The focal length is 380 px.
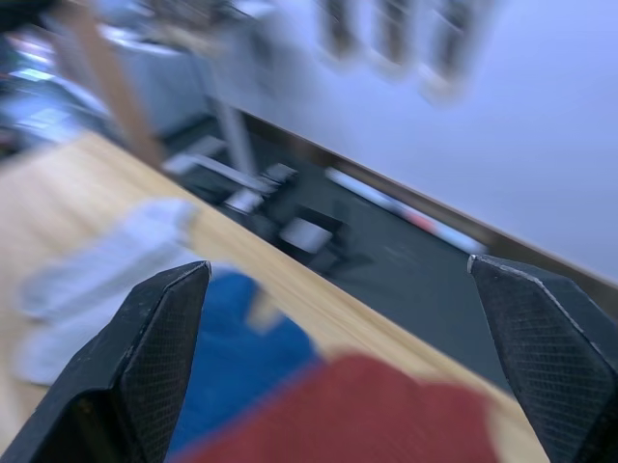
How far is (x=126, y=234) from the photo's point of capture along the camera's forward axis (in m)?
0.409

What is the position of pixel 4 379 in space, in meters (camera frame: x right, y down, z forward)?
(-0.255, 0.126, 0.311)

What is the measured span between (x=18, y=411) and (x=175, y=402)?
0.309 m

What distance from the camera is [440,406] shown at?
236 millimetres

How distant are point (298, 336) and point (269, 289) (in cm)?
5.6

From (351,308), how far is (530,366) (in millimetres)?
237

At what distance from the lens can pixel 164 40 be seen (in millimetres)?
1024

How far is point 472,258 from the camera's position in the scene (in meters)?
0.107

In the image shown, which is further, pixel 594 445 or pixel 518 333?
pixel 518 333

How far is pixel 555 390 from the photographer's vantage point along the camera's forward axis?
6.8 centimetres

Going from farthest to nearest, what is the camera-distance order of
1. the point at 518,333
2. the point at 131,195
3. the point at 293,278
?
the point at 131,195, the point at 293,278, the point at 518,333

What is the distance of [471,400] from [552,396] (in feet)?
0.631

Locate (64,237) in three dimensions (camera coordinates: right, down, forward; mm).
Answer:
(-279, 10, 423)

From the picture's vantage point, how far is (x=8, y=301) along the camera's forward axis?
1.222 feet

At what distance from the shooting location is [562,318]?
0.067 metres

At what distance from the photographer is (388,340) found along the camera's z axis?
28.3 cm

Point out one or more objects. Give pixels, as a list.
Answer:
- red socks [386, 414]

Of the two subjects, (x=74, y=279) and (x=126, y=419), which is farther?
(x=74, y=279)
